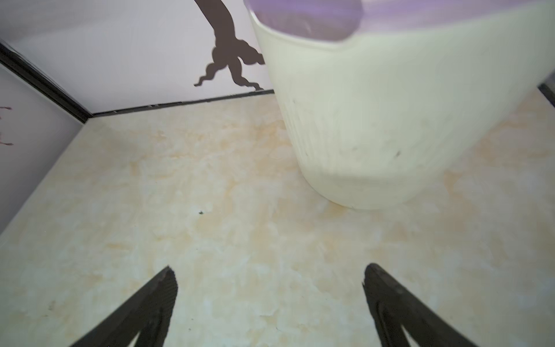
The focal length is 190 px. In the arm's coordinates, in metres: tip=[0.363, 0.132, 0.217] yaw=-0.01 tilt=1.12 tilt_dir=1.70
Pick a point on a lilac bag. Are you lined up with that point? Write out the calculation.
Lilac bag: at (316, 19)
Going straight down, the gripper lands at: (307, 301)
Error right in the picture ≈ 0.042 m
Error up in the picture ≈ 0.096 m
Picture right, in the arm's axes = (cos(yaw), sin(yaw)) = (cos(-0.01), sin(-0.01)) = (1.000, -0.010)
Picture up, in the arm's axes = (-sin(yaw), cos(yaw)) = (0.010, 1.000)
Move = error right * picture right + error up * picture up = 0.042 * (1.000, -0.010) + 0.096 * (0.010, 1.000) = (0.043, 0.096) m
Target = tip + move = (0.363, 0.132) + (0.043, 0.096) = (0.406, 0.228) m
Length of the move = sqrt(0.043^2 + 0.096^2) = 0.105 m
Lined up (within 0.02 m)? 0.105 >= 0.02, so no
